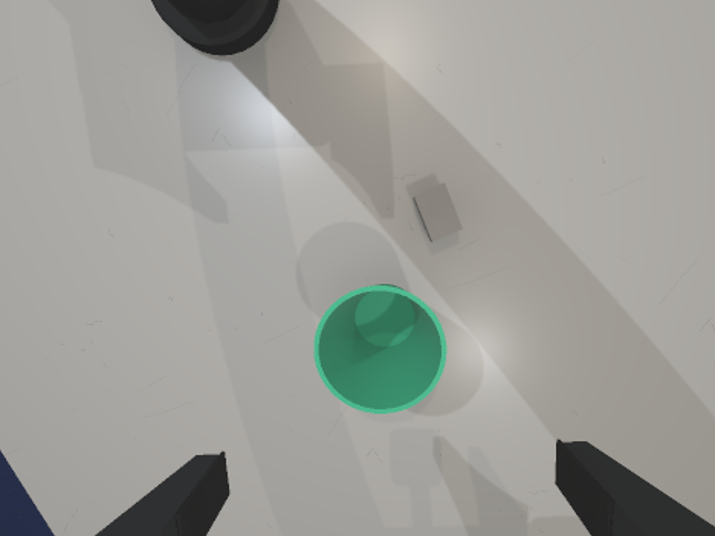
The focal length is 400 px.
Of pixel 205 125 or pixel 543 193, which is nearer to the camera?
pixel 543 193

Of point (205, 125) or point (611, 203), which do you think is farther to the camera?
point (205, 125)

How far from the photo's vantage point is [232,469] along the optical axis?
13.72 inches

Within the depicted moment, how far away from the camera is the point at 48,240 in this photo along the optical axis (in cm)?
34.6

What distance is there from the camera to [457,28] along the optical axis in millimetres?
298

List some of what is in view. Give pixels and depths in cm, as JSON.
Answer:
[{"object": "block", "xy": [437, 213], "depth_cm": 28.9}, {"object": "cup", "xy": [379, 348], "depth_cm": 31.5}]

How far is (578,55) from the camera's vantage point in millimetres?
291

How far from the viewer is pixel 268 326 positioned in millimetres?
333

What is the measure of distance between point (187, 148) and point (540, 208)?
0.278 metres

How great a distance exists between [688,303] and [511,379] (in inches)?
5.81

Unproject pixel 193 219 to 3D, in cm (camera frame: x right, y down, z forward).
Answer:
(-13.2, -3.7, 33.1)

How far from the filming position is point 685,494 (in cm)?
30.8

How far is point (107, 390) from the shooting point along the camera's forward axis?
353mm

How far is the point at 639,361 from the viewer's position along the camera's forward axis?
304 mm

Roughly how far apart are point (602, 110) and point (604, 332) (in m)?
0.167

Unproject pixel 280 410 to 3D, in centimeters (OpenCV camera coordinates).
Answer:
(-6.7, 12.5, 33.9)

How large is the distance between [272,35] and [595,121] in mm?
245
